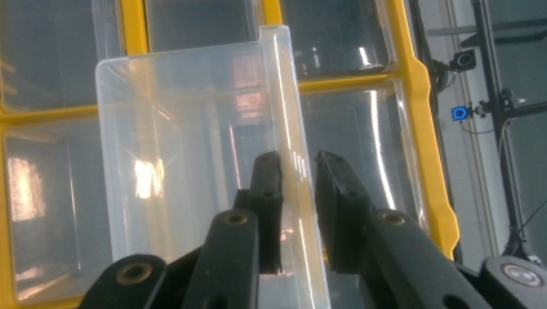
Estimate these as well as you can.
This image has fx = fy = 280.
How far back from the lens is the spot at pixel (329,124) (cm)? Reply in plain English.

Depth: 20.3 cm.

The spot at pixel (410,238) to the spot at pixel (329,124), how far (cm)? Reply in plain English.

That's roughly 14.7 cm.

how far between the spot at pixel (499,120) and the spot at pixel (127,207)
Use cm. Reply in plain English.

It comes to 144.5 cm.

